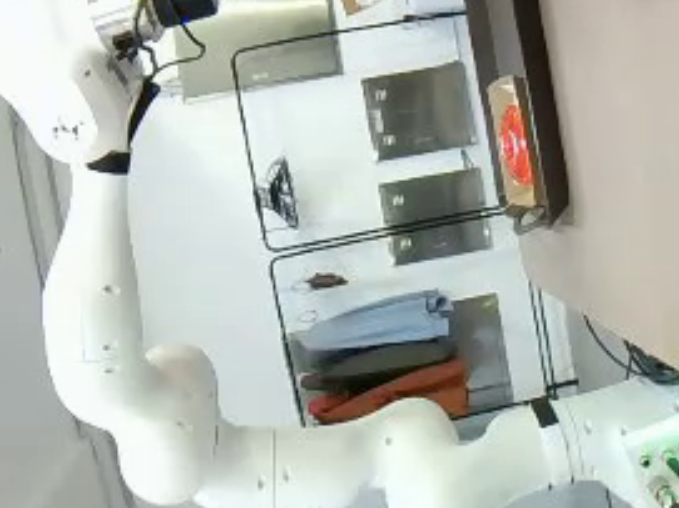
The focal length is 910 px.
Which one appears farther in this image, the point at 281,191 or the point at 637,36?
the point at 281,191

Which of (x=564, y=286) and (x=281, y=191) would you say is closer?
(x=564, y=286)

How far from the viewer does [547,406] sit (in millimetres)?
1103

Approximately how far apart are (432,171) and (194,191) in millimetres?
1183

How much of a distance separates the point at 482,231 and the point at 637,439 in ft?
11.384

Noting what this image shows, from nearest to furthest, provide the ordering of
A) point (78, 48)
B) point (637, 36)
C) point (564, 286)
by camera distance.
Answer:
point (637, 36) < point (78, 48) < point (564, 286)

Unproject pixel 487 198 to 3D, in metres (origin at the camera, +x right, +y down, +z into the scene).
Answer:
(0.727, -0.277, 4.467)

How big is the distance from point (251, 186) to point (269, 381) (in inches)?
37.92

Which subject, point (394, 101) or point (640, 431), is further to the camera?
point (394, 101)

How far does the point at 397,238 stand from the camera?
4.482m

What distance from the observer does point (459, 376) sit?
14.171ft

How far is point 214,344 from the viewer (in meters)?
4.498

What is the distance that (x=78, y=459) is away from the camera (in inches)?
159.96

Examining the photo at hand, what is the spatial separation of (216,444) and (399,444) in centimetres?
23.0

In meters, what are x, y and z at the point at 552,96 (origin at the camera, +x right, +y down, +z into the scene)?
(0.218, -0.168, 0.925)

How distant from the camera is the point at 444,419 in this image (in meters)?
1.106

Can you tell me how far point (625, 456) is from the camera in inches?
41.12

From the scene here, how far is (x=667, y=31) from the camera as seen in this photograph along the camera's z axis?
0.580m

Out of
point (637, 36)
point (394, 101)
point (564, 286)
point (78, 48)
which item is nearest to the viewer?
point (637, 36)

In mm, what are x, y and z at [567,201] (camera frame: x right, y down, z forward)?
(240, -57, 941)

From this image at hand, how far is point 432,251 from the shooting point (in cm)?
448.1

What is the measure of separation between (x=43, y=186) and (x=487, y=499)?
145.20 inches

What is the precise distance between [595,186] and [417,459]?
0.407 m
